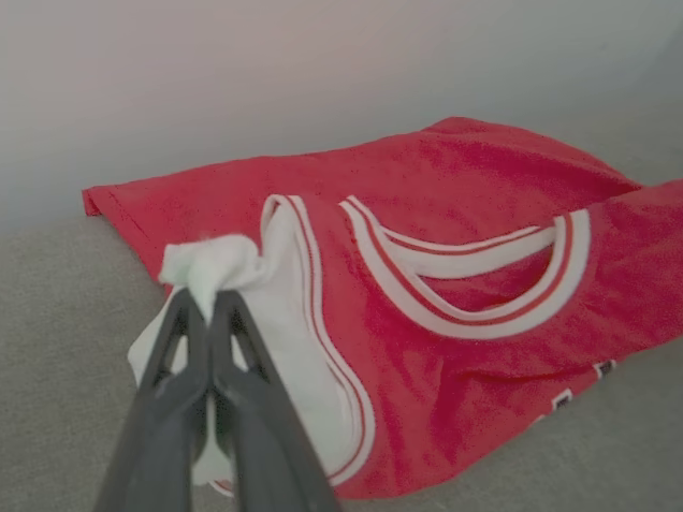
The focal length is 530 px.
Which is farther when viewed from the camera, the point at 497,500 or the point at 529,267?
the point at 529,267

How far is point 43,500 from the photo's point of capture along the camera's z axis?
0.215 meters

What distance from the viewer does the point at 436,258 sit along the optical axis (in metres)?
0.317

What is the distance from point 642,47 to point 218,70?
413 millimetres

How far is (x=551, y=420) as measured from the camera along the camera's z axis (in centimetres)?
29.5

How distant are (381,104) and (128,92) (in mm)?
223

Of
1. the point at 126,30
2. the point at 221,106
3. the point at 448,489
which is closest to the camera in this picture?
the point at 448,489

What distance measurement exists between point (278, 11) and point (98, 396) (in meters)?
0.280

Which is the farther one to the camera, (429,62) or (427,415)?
(429,62)

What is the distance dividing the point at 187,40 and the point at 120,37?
1.85 inches

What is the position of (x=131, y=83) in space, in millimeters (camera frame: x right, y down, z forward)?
(-152, -127, 358)

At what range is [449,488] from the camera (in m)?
0.262

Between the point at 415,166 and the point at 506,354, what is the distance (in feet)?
0.451

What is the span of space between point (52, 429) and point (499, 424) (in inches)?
8.46

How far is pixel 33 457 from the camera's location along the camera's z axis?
0.735ft

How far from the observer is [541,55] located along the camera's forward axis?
50.9 centimetres

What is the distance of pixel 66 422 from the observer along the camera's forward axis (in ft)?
0.776

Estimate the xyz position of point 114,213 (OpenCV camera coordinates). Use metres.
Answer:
(-0.143, -0.027, 0.313)

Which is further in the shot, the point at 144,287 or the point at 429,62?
the point at 429,62

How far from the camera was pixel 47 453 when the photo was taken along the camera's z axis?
22.7cm

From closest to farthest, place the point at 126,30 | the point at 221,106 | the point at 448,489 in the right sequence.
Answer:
the point at 448,489
the point at 126,30
the point at 221,106

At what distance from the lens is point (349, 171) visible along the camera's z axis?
1.180ft

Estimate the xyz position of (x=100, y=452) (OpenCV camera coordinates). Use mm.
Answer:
(-111, 92, 232)
